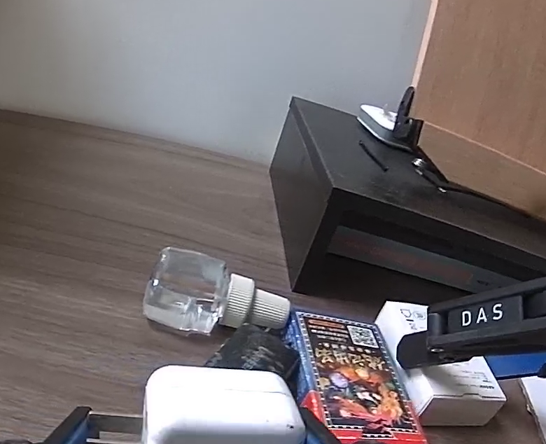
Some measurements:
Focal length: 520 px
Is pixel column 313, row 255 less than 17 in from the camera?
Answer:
yes
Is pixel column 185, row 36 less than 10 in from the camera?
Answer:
no
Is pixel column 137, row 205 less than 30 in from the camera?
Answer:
yes
